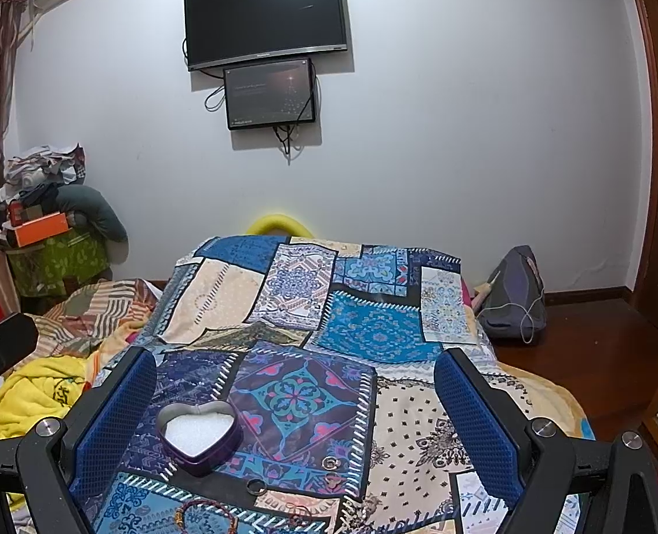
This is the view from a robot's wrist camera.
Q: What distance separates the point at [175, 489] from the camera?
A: 30.5 centimetres
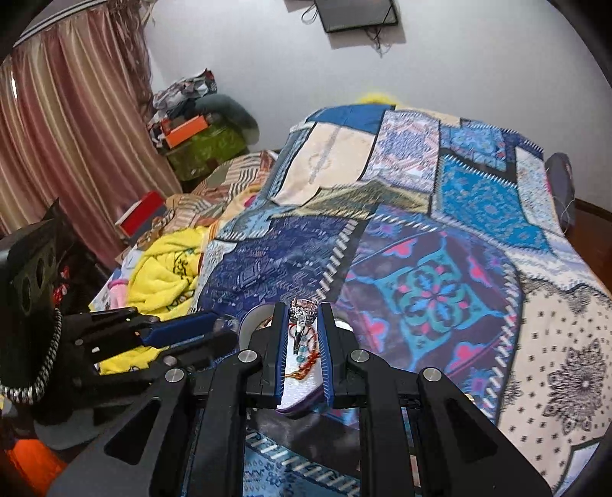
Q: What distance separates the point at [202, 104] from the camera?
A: 122.7 centimetres
